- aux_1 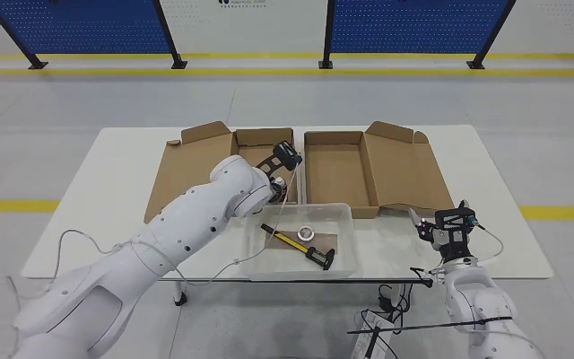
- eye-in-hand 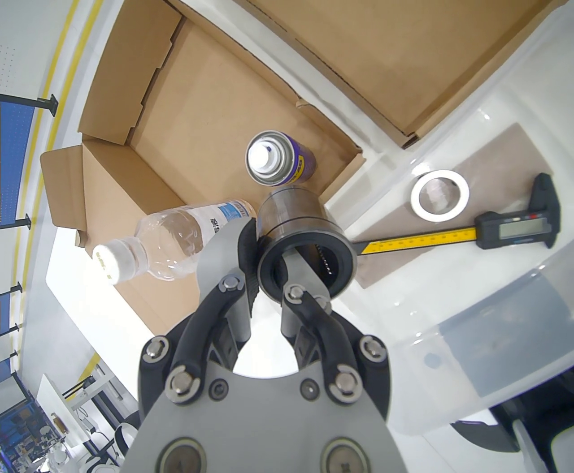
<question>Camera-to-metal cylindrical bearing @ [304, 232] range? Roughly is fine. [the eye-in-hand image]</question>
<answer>11 centimetres</answer>
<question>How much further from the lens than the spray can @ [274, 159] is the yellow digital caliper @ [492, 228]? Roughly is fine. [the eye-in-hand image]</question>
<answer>3 centimetres</answer>
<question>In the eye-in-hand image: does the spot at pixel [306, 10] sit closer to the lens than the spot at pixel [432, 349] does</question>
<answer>yes</answer>
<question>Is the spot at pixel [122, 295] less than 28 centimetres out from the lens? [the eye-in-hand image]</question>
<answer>no</answer>
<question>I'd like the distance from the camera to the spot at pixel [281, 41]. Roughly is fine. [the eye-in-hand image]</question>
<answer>23 centimetres</answer>
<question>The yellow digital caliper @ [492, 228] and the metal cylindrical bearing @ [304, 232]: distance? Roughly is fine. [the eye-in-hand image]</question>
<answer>21 centimetres</answer>
